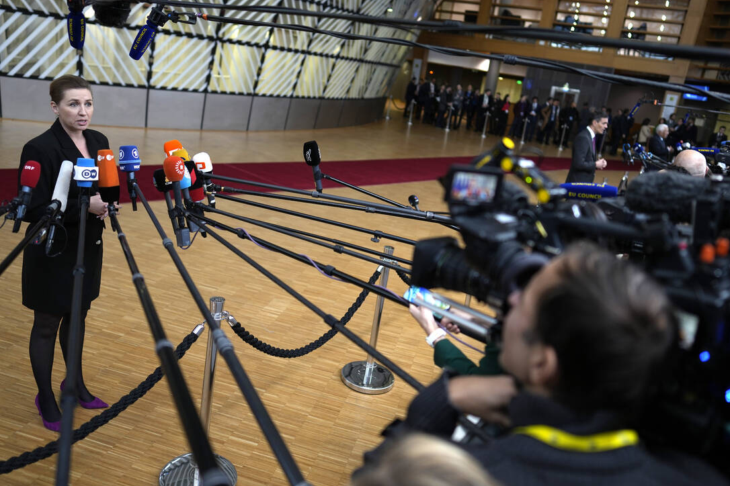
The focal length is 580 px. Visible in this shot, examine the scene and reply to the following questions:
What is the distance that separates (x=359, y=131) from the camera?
1618 centimetres

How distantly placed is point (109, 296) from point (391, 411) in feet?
7.54

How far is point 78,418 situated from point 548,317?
2.88 meters

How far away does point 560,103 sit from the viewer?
65.0 feet

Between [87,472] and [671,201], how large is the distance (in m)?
2.63

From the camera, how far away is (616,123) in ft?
59.2

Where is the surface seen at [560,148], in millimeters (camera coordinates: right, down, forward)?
(6070, -2957, 18099)

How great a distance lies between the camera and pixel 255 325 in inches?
167

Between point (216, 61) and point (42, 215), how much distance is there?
34.5ft

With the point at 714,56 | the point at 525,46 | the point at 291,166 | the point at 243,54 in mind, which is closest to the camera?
the point at 714,56

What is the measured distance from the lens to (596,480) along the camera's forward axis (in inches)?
32.1

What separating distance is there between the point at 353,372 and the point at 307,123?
12028mm

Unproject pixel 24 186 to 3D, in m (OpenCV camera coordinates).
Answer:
(-1.40, -0.23, 2.41)

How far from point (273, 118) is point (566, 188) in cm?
1279

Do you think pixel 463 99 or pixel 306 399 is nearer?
pixel 306 399

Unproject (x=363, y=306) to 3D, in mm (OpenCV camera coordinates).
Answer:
(-8, 539, 4967)

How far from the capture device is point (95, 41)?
35.0ft

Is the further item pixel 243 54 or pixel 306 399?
pixel 243 54

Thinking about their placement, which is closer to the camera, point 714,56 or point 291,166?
point 714,56

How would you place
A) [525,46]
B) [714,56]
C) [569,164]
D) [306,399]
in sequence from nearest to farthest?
1. [714,56]
2. [306,399]
3. [569,164]
4. [525,46]

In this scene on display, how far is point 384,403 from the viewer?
141 inches

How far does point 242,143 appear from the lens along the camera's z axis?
11777 mm

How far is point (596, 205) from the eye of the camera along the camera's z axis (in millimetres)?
1517
